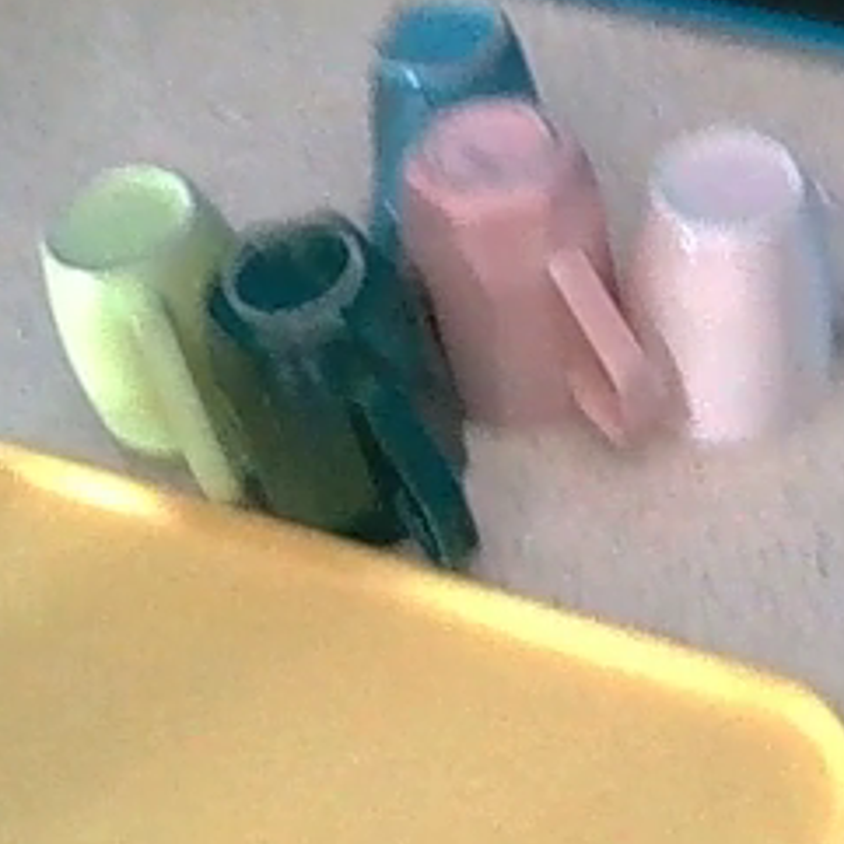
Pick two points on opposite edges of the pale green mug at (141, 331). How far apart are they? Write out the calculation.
Real span ≈ 11.3 cm
Endpoints: (134, 165), (147, 452)
Span in the image = √((147 − 134)² + (452 − 165)²) = 287 px
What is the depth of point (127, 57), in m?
0.737
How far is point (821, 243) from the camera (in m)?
0.481
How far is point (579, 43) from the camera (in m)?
0.704
